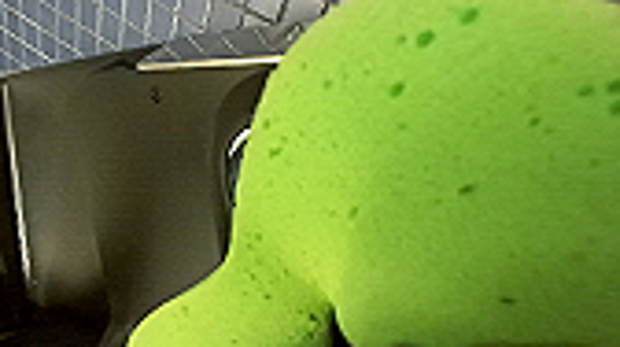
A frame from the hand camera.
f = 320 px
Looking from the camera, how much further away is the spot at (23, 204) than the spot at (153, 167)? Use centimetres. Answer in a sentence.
The distance from the camera to the spot at (23, 204) exceeds that to the spot at (153, 167) by 15.4 centimeters.

